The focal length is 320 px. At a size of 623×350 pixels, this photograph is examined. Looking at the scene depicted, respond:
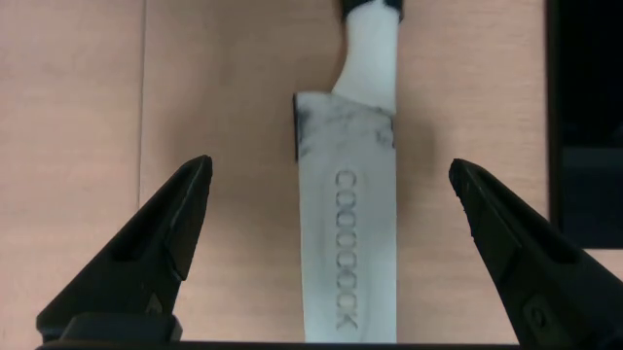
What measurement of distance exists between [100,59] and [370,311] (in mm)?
170

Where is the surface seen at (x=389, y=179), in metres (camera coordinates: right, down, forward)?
(0.034, 0.003, 0.138)

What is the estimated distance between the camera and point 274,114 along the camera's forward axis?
0.150m

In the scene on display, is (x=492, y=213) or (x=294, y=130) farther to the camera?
(x=294, y=130)

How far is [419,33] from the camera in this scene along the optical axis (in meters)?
0.154

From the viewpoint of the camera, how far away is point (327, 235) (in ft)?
0.442

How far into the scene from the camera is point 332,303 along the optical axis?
13.6cm

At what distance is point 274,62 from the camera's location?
0.152 m

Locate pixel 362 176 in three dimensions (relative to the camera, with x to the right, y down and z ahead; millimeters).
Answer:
(22, 1, 136)

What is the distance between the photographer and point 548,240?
0.082 meters

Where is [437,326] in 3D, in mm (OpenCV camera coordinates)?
(57, 69, 144)

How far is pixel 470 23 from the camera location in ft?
0.506

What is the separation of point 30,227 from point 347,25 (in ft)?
0.565

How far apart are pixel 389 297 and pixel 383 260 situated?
0.017 meters

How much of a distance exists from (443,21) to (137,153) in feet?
0.518

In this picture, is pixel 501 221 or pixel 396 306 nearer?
pixel 501 221

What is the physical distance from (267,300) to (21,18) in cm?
17.7

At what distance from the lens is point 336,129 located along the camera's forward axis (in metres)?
0.136

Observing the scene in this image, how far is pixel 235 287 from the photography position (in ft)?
0.472

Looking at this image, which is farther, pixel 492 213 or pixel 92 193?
pixel 92 193

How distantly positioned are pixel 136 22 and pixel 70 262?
116 millimetres
